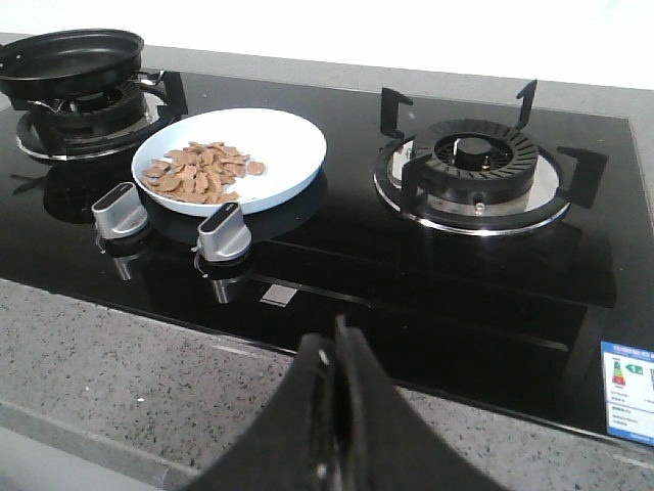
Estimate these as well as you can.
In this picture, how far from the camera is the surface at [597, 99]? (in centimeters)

62 centimeters

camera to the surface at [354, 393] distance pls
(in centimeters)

9 centimeters

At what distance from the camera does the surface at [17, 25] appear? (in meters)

0.89 meters

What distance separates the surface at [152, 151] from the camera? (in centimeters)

51 centimeters

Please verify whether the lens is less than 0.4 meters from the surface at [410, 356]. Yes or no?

Yes

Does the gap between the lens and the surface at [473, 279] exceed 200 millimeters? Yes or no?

Yes

